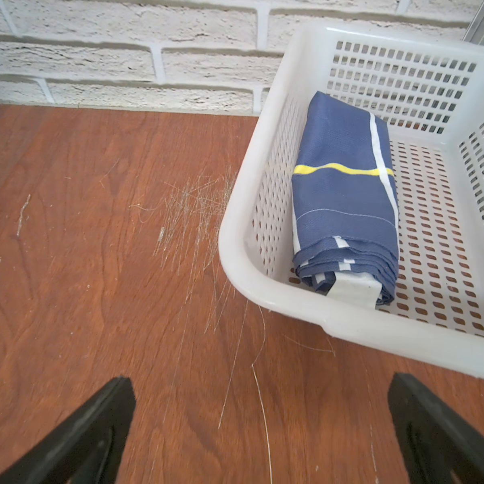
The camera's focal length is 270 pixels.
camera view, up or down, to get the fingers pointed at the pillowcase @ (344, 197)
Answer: Up, toward the pillowcase @ (344, 197).
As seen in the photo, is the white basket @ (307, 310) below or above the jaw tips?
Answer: The white basket @ (307, 310) appears above the jaw tips in the photo.
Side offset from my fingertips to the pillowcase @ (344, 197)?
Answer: It comes to 65 millimeters to the right.
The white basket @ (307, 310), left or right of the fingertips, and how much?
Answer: Something like 18 millimeters to the right.
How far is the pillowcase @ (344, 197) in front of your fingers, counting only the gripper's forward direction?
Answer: Around 163 millimeters forward.
